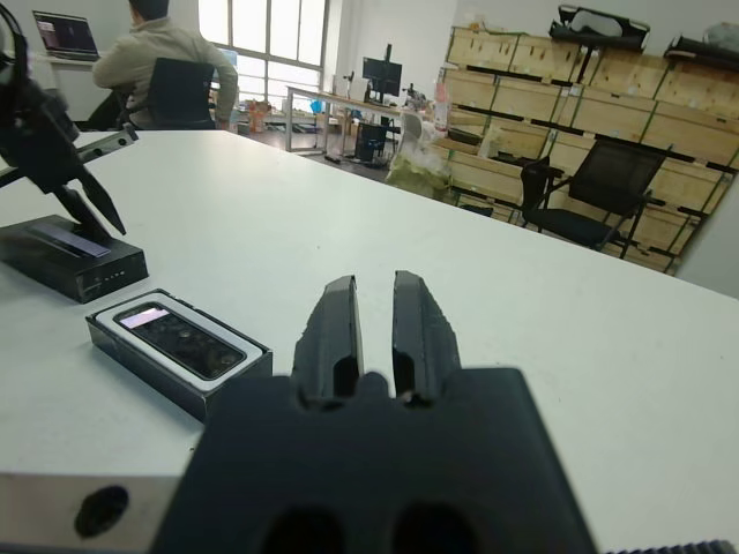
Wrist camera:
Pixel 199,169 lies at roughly 57.2 centimetres from the camera.
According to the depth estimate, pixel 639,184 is 205.6 centimetres from the camera.
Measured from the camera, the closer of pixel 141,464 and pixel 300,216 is pixel 141,464.
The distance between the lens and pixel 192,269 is 31.5 centimetres.
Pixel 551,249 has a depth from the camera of 54.5 centimetres.
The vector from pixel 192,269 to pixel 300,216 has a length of 19.5 centimetres.
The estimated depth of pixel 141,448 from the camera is 16.8 centimetres.
